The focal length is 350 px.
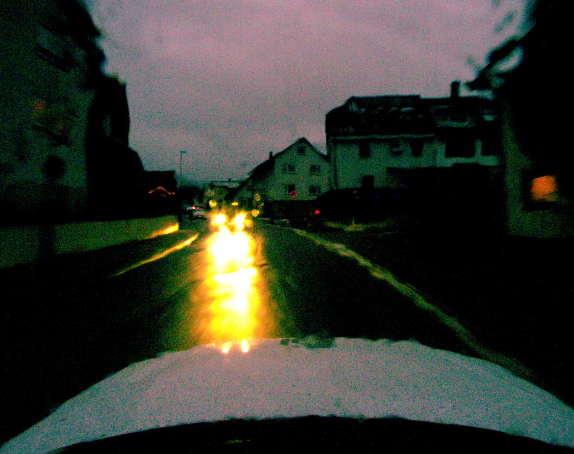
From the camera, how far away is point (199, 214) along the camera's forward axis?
46692 millimetres

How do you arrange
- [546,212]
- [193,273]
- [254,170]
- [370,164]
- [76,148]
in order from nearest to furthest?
[193,273] → [546,212] → [76,148] → [370,164] → [254,170]

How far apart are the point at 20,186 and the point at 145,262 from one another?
603cm

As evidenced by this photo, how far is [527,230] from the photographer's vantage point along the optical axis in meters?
10.6

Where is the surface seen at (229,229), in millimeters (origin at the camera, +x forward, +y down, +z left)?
(26457, 170, 4257)

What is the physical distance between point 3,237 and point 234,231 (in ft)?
59.4

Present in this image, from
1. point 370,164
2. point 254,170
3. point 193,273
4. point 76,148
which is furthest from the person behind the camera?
point 254,170

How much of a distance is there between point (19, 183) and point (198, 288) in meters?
9.86

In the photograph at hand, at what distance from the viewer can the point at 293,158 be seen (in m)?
49.3

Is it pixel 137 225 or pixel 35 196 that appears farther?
pixel 137 225

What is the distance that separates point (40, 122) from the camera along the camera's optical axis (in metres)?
13.4

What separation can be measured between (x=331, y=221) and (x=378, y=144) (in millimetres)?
7160

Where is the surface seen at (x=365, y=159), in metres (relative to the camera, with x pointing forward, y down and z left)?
(25.93, -5.10, -6.04)

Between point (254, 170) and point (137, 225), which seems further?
point (254, 170)

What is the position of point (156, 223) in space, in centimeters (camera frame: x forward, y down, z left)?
(1899, -22, 699)

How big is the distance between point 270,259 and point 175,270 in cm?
276

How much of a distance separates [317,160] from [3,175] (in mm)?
41999

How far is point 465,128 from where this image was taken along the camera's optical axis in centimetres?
2505

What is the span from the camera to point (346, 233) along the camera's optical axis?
715 inches

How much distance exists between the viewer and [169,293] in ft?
21.8

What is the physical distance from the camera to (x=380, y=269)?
8319 mm

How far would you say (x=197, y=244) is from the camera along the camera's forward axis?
15.6 meters

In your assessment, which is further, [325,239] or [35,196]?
[325,239]
